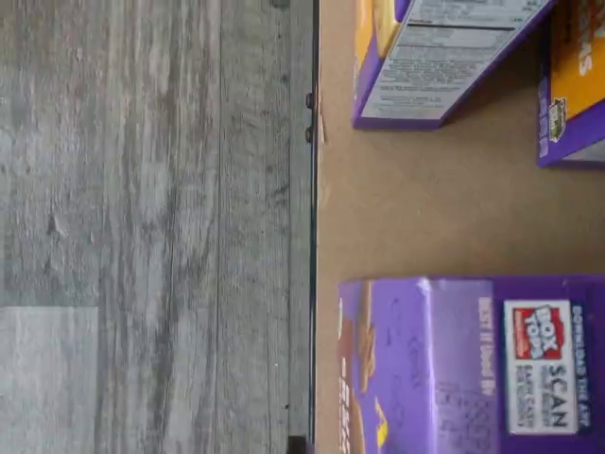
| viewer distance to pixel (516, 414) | 11 centimetres |
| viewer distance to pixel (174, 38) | 39 centimetres |
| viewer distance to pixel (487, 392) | 11 centimetres |
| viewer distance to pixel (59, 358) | 37 centimetres |
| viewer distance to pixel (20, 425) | 36 centimetres |
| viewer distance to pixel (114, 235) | 38 centimetres |
